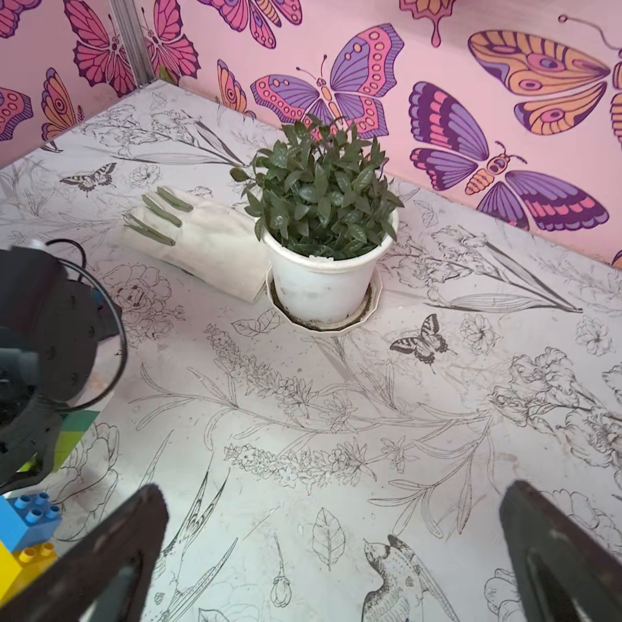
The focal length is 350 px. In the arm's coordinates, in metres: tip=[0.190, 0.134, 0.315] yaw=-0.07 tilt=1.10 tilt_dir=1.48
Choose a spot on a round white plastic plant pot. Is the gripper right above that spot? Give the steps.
Round white plastic plant pot: at (319, 286)
Spot straight below the gripper: (317, 560)
Error right in the image: about -0.009 m
Error up in the image: about 0.241 m
Image right, in the arm's axes = (cos(yaw), sin(yaw)) = (cos(-0.07), sin(-0.07)) = (0.998, -0.070)
Image up, in the arm's axes = (-sin(yaw), cos(yaw)) = (0.070, 0.998)
Move = error right * image right + error up * image up = -0.009 * (0.998, -0.070) + 0.241 * (0.070, 0.998) = (0.008, 0.241) m
Target = tip + move = (0.190, 0.134) + (0.008, 0.241) = (0.198, 0.375) m
Length of the move = sqrt(0.008^2 + 0.241^2) = 0.241 m
Lined up (within 0.02 m)? 0.241 >= 0.02, so no
